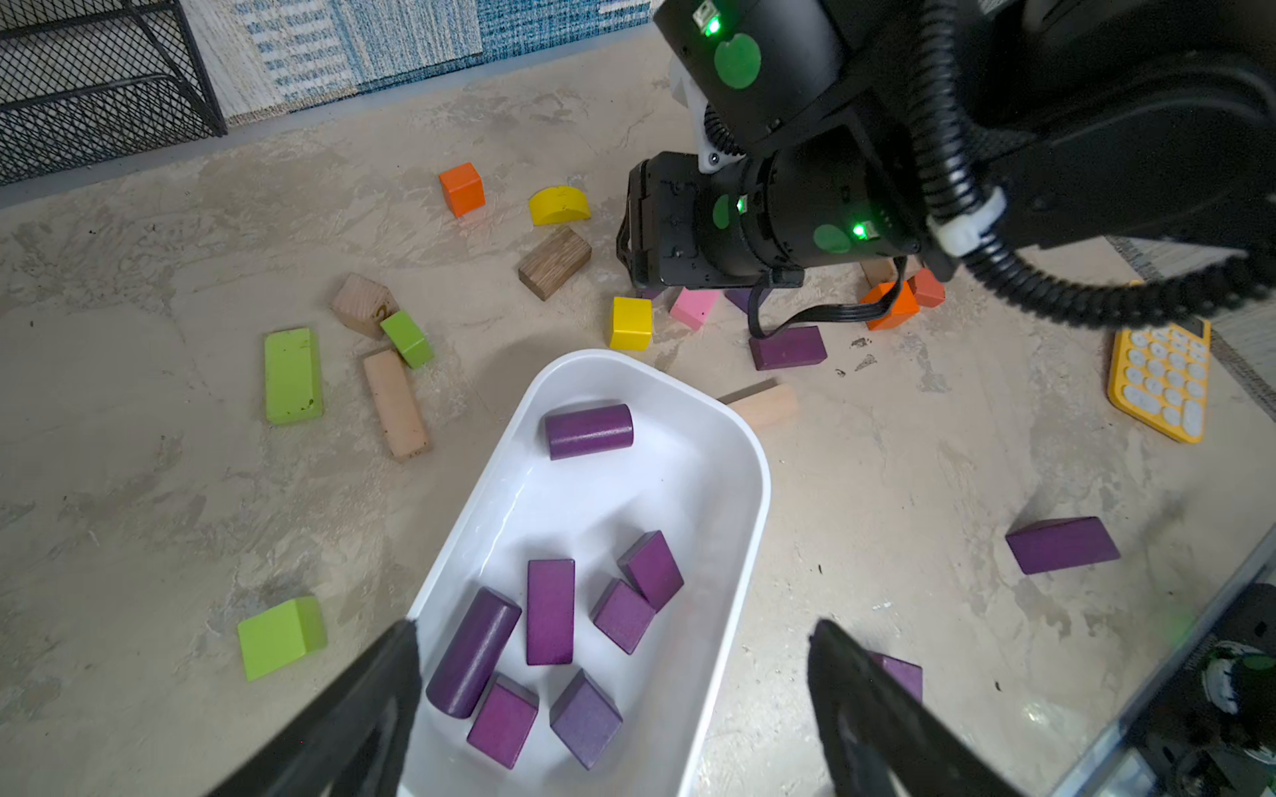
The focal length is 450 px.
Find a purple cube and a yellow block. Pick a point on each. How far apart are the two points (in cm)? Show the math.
Purple cube: at (507, 715), depth ~ 24.3 cm
Yellow block: at (560, 203), depth ~ 38.3 cm
Gap in the image plane ~ 31.5 cm
Depth gap = 38.3 - 24.3 = 14.0 cm
Total distance = sqrt(gap in the image plane**2 + depth gap**2) = sqrt(31.5**2 + 14.0**2) = 34.5 cm
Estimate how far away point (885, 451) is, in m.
0.36
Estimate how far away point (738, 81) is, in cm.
14.9
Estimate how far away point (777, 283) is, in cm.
23.3
